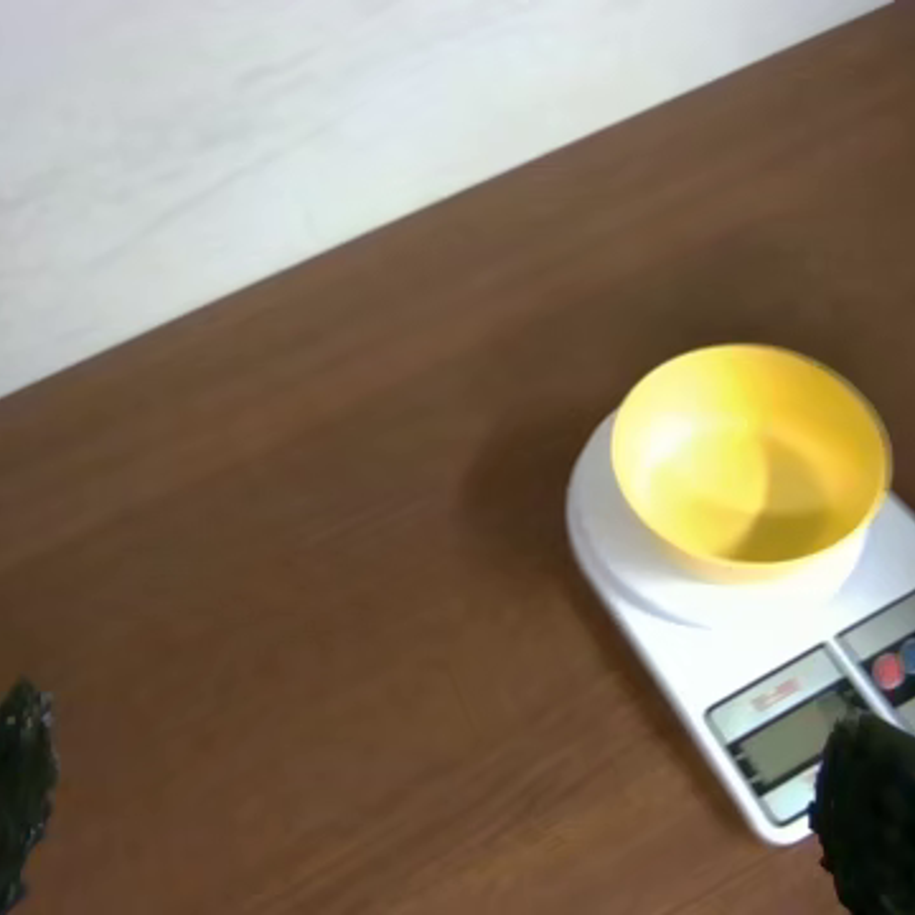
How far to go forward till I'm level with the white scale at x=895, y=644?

About 0.230 m.

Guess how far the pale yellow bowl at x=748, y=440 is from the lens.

About 0.423 m.

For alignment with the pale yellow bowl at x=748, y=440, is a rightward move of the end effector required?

Yes.

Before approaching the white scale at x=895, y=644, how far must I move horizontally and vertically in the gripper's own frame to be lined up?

0.205 m right and 0.169 m down.

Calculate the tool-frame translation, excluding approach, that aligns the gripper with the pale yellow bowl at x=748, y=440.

0.154 m right and 0.106 m down.

